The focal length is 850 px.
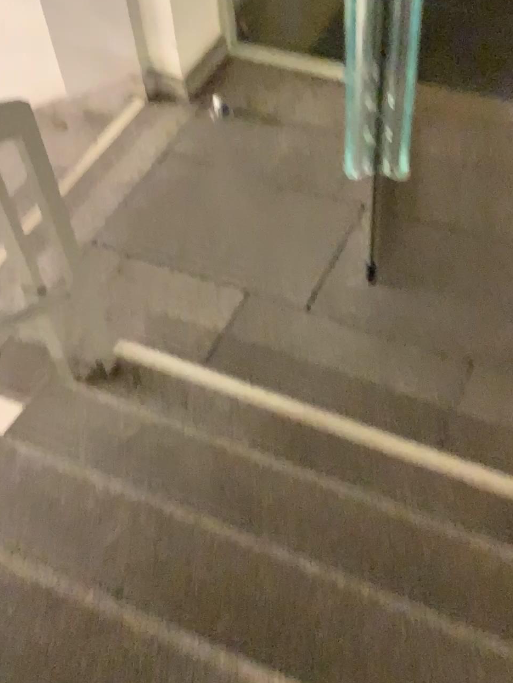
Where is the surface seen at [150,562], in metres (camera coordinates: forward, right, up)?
(1.84, -0.23, -0.47)

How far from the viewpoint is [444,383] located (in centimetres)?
266

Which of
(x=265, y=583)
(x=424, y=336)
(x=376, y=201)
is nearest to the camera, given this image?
(x=265, y=583)

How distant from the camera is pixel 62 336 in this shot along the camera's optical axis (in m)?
2.43

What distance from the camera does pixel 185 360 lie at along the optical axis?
2725 mm

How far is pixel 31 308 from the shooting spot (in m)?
2.39

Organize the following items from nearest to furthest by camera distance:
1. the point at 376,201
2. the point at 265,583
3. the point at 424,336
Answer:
the point at 265,583
the point at 424,336
the point at 376,201

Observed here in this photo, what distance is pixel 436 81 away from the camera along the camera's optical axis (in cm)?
366

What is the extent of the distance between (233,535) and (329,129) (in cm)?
210

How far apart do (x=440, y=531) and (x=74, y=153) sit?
7.64 ft

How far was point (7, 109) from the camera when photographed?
5.85 ft

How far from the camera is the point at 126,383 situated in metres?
2.57

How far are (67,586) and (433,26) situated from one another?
3.26 m

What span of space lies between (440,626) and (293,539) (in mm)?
422

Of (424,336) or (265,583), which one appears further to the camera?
(424,336)

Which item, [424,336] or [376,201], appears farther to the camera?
[376,201]

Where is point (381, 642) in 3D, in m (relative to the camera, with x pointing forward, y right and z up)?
(1.70, 0.25, -0.60)

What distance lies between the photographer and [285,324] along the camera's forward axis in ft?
9.39

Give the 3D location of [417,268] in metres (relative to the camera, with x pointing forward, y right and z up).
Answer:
(2.97, 0.56, 0.26)

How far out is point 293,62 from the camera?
382 cm

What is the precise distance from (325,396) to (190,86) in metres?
1.77

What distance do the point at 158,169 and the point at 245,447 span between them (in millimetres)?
1558
